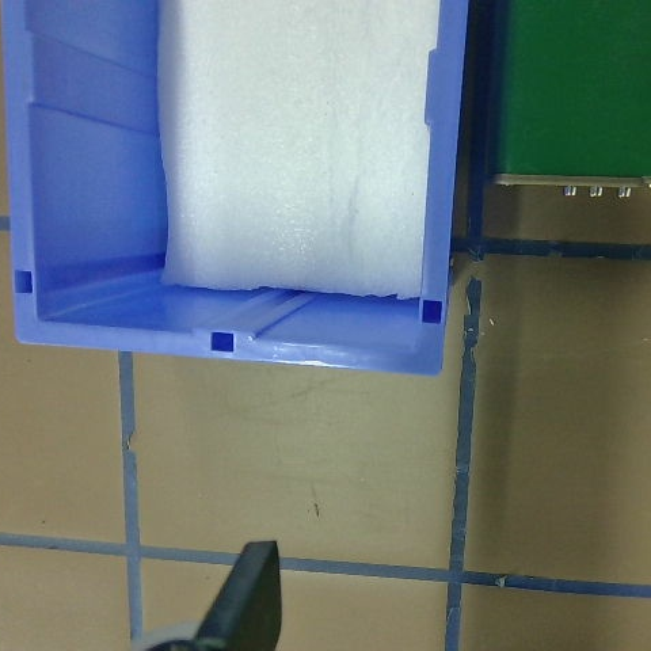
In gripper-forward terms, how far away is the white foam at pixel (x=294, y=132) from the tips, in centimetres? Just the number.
24.0
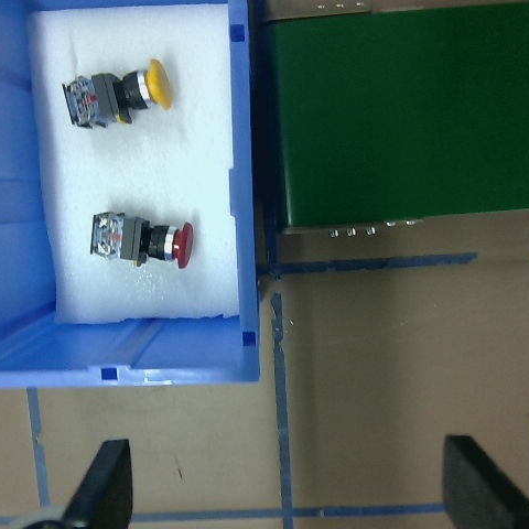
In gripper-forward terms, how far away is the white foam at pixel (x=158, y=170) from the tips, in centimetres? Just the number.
27.6
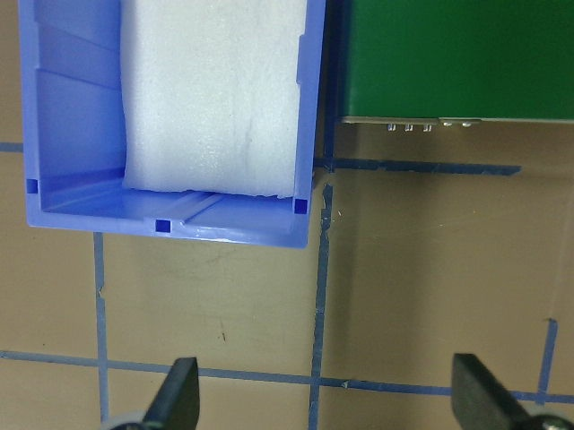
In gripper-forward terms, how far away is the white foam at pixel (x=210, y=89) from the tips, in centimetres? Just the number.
24.2
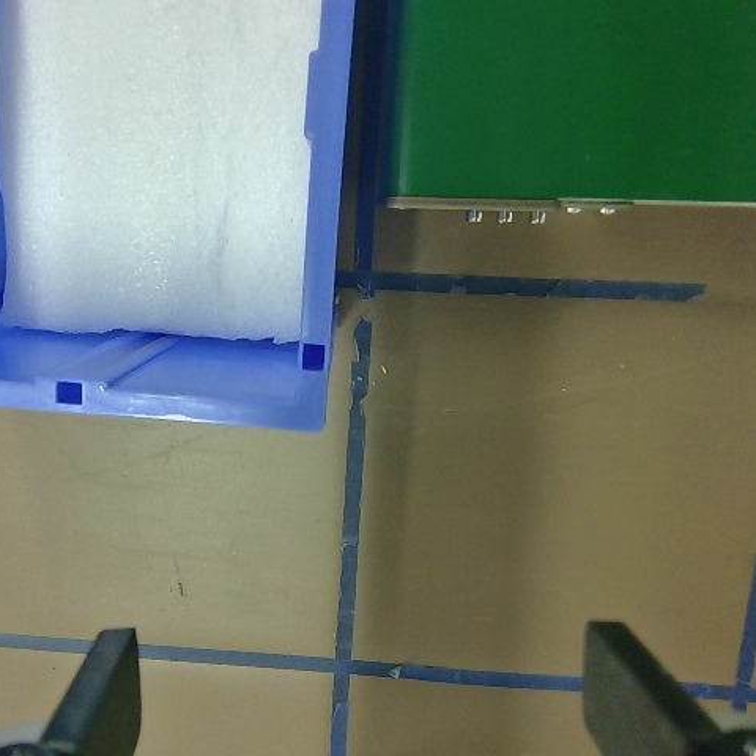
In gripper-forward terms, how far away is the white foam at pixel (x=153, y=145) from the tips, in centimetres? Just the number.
23.8
